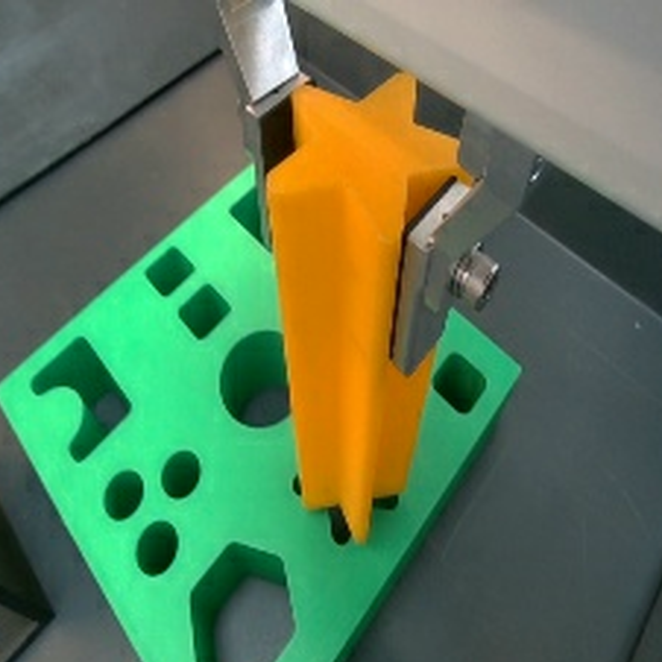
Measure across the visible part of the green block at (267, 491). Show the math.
Physical span ≈ 23.8 cm
Edges: (50, 343), (394, 577)
Apparent span = √((394 - 50)² + (577 - 343)²) = 416 px
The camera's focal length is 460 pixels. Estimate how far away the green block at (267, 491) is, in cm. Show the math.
Distance from the camera = focal length × physical span / apparent span = 460 × 23.8 / 416 = 26.3 cm
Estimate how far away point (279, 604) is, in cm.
26.9
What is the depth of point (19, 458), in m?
0.31
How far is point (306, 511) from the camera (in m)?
0.24
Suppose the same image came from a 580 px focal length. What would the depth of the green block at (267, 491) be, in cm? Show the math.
Distance from the camera = focal length × physical span / apparent span = 580 × 23.8 / 416 = 33.2 cm
